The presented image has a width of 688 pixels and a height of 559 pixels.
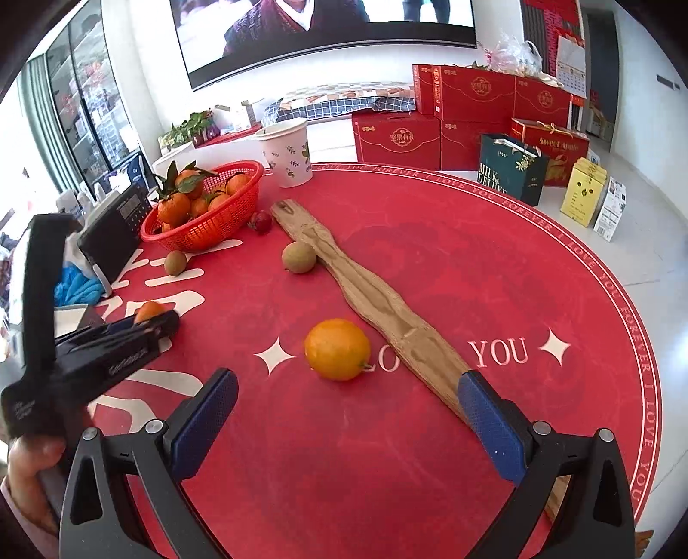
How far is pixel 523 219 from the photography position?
0.748 ft

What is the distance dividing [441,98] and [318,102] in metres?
0.643

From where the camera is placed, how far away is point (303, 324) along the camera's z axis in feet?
0.604

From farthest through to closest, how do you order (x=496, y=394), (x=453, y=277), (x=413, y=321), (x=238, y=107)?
(x=238, y=107) > (x=453, y=277) > (x=413, y=321) > (x=496, y=394)

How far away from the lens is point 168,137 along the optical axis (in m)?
1.408

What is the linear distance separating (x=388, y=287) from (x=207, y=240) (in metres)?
0.196

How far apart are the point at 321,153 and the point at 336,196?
1318mm

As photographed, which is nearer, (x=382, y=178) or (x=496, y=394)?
(x=496, y=394)

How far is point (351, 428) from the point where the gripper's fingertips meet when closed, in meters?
0.037

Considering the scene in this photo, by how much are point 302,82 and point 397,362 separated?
1.825 meters

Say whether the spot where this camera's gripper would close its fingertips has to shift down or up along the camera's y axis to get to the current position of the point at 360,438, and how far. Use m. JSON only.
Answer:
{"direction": "down", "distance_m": 0.041}

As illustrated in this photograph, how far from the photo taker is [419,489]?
104 mm

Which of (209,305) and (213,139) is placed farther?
(213,139)

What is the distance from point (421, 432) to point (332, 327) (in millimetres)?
76

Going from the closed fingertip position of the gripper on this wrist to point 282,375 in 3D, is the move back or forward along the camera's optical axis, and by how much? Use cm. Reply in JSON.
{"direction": "forward", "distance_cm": 3.1}

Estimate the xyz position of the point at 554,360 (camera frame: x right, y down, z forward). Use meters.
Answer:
(0.138, 0.044, 0.132)

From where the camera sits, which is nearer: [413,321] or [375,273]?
[413,321]

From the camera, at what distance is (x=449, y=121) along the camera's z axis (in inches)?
38.74

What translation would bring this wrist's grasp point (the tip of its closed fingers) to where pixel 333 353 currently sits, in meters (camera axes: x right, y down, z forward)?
(-0.008, -0.006, 0.005)

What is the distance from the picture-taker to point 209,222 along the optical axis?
0.232 meters

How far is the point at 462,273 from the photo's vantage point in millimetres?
193

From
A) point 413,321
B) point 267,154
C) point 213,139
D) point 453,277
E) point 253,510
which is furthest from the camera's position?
point 213,139

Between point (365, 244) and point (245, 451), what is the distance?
0.186m

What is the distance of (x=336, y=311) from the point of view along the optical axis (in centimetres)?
18.8

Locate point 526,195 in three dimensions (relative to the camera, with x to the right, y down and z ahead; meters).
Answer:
(0.749, -0.412, 0.865)

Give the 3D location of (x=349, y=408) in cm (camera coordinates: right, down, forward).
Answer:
(0.1, 6.5, 14.1)

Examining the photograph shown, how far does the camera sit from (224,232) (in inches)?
10.14
